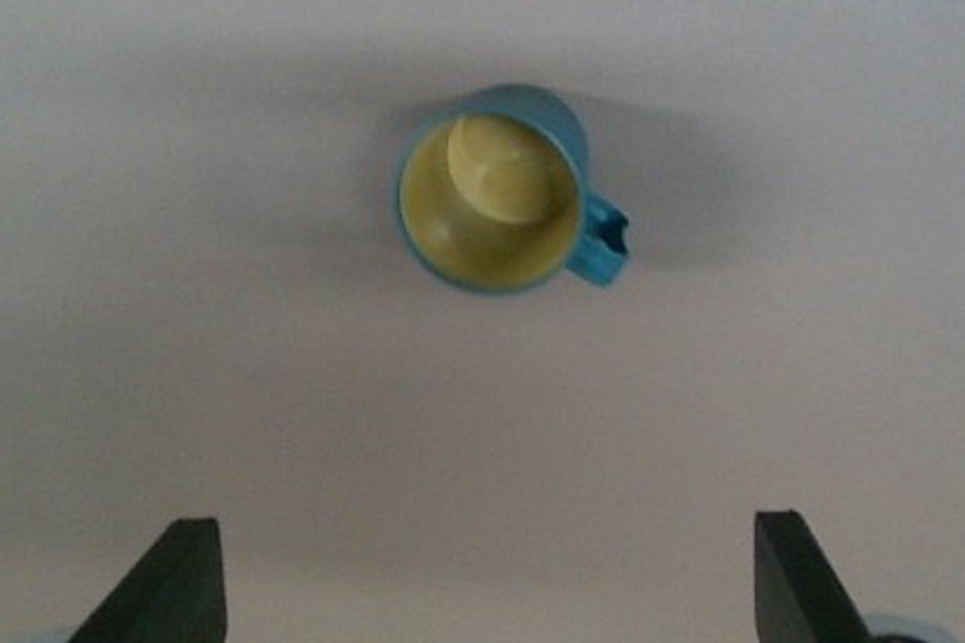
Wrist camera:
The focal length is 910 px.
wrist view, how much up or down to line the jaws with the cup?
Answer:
Up: 18 mm
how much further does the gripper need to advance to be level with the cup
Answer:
321 mm
